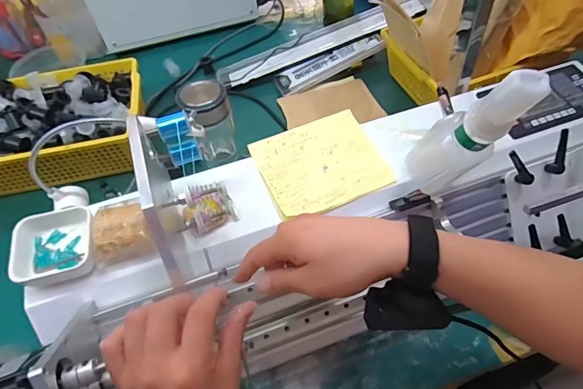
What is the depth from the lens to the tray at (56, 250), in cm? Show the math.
Edge pixels: (8, 262), (94, 262)
True span across the view ≈ 9.5 cm
Apparent span = 94 - 8 = 86 px
Focal length ≈ 410 px
Distance = focal length × true span / apparent span = 410 × 9.5 / 86 = 45.3 cm
